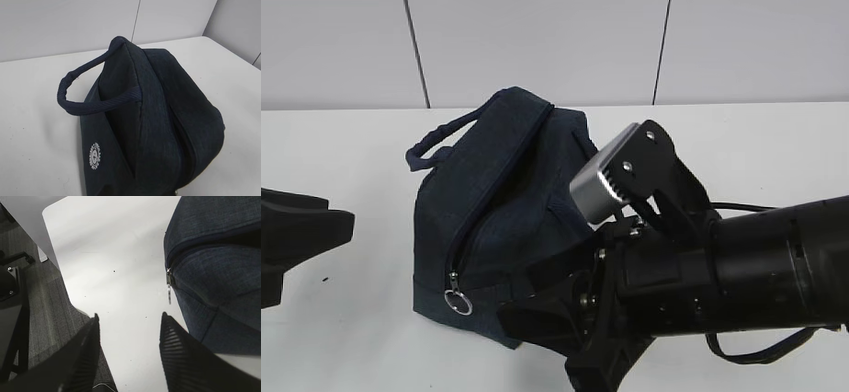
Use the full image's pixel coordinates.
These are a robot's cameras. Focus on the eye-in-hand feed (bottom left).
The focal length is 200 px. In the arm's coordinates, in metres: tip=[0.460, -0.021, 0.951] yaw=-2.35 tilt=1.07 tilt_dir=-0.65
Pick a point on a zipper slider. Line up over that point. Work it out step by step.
Zipper slider: at (168, 277)
Going straight down, the gripper lands at: (160, 385)
Gap right in the image ≈ 0.030 m
Gap up in the image ≈ 0.085 m
Image right, in the arm's axes = (cos(yaw), sin(yaw)) = (cos(-2.35), sin(-2.35)) = (-0.703, -0.711)
Image up, in the arm's axes = (-sin(yaw), cos(yaw)) = (0.711, -0.703)
Move = gap right × image right + gap up × image up = 0.030 × (-0.703, -0.711) + 0.085 × (0.711, -0.703) = (0.039, -0.081) m
Goal = tip + move = (0.460, -0.021) + (0.039, -0.081) = (0.499, -0.102) m
Length of the move = √(0.039² + (-0.081)²) = 0.090 m
Already lined up (within 0.02 m)? 0.090 ≥ 0.02, so no
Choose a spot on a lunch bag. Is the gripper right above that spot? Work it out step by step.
Lunch bag: at (220, 277)
Going straight down, the gripper lands at: (160, 385)
Gap right in the image ≈ 0.067 m
Gap up in the image ≈ 0.043 m
Image right, in the arm's axes = (cos(yaw), sin(yaw)) = (cos(-2.35), sin(-2.35)) = (-0.703, -0.711)
Image up, in the arm's axes = (-sin(yaw), cos(yaw)) = (0.711, -0.703)
Move = gap right × image right + gap up × image up = 0.067 × (-0.703, -0.711) + 0.043 × (0.711, -0.703) = (-0.017, -0.078) m
Goal = tip + move = (0.460, -0.021) + (-0.017, -0.078) = (0.443, -0.099) m
Length of the move = √((-0.017)² + (-0.078)²) = 0.080 m
Lined up (within 0.02 m)? 0.080 ≥ 0.02, so no
